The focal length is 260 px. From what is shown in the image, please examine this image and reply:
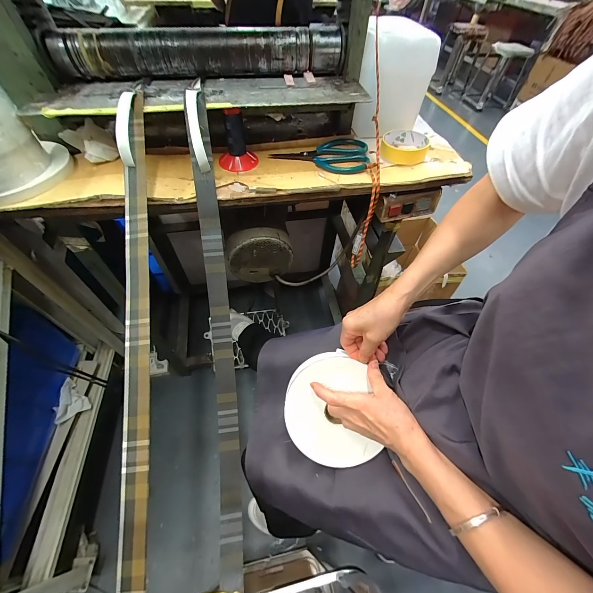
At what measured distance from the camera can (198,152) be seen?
38.5 centimetres

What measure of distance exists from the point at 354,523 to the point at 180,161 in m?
0.615

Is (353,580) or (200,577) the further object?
(200,577)

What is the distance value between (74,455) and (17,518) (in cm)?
13.8

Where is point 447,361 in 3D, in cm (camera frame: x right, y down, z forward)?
(18.3, 8.0, 32.0)

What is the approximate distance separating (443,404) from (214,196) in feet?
1.406

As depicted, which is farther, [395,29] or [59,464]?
[59,464]

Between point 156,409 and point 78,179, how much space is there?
0.795 m

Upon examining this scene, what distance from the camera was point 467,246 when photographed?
1.075 ft

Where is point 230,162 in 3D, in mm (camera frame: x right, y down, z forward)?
(-115, -234, 458)

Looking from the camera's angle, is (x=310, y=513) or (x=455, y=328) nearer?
(x=455, y=328)

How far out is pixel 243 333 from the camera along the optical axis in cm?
93.4

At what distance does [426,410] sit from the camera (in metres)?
0.317

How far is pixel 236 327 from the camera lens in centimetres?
94.8

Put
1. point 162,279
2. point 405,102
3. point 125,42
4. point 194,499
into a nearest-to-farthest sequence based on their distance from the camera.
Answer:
point 125,42, point 405,102, point 194,499, point 162,279

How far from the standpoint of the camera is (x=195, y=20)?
1417mm

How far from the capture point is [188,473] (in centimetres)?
86.5

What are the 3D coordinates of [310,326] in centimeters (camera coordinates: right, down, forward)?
(7.3, 15.2, 133.5)

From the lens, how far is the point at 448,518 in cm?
26.0

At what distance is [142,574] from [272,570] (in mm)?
639

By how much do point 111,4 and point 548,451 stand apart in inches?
87.03

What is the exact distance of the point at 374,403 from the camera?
0.330 metres

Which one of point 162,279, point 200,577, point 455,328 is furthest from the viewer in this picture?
point 162,279
